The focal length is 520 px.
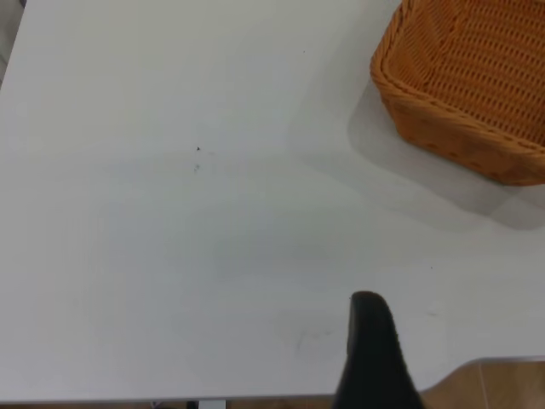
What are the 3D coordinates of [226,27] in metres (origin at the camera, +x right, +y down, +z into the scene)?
(-0.058, -0.202, 0.579)

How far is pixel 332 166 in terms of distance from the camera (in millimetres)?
493

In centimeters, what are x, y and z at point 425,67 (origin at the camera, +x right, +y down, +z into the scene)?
(14.4, -14.1, 51.6)

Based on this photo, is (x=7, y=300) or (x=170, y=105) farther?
(x=170, y=105)

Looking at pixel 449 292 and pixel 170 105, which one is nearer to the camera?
pixel 449 292

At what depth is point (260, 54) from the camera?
559 millimetres

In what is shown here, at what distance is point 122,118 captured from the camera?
0.527 metres

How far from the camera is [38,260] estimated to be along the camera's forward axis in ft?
1.514

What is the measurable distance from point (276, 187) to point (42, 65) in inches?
11.59

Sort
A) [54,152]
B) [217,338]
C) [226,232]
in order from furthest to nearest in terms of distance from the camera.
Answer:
1. [54,152]
2. [226,232]
3. [217,338]

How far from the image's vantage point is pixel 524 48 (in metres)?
0.523

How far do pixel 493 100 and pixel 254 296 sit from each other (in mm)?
295

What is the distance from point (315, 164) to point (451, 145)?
4.82 inches

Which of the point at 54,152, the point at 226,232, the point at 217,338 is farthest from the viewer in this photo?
the point at 54,152

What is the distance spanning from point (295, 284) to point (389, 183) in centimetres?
13.1

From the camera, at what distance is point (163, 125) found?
0.521 m

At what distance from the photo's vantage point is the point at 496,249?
448 mm

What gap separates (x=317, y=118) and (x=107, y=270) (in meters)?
0.244

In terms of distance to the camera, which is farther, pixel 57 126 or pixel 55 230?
pixel 57 126

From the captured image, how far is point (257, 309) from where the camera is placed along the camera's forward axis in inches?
17.01

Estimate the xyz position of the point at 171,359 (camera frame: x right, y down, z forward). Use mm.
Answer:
(-85, 119, 418)

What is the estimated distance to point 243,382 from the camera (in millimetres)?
407

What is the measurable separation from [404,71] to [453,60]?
7.6cm
